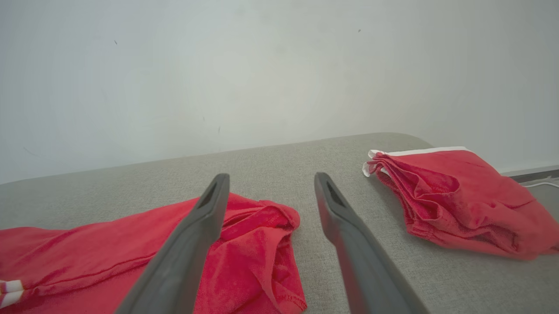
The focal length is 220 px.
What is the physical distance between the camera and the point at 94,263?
19.1cm

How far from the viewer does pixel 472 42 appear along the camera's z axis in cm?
47.3

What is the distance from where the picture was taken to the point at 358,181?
29.2 centimetres

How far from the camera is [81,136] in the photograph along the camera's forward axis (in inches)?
21.98

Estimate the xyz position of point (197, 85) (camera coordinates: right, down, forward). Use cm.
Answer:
(-19.5, -17.1, 51.3)

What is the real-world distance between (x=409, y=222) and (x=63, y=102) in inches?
30.30

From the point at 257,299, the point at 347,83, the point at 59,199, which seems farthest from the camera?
the point at 347,83

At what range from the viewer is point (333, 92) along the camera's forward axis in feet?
1.73

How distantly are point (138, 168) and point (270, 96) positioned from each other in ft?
1.06

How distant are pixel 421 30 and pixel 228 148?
0.54m

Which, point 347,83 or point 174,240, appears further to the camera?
point 347,83

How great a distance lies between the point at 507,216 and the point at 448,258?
0.06 m

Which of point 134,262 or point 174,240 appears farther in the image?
point 134,262

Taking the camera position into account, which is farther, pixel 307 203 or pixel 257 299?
pixel 307 203

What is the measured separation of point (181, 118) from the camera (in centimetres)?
54.7

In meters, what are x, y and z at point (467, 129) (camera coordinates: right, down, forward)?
(0.513, -0.074, 0.571)

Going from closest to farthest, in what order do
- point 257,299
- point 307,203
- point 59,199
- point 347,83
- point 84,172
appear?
point 257,299, point 307,203, point 59,199, point 84,172, point 347,83

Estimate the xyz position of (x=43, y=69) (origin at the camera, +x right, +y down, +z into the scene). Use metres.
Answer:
(-0.567, -0.211, 0.482)

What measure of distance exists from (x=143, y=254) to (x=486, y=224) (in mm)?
302

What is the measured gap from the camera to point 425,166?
24.2cm

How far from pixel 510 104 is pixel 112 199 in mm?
914

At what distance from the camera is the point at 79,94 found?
0.51m

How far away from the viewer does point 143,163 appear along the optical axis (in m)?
0.42
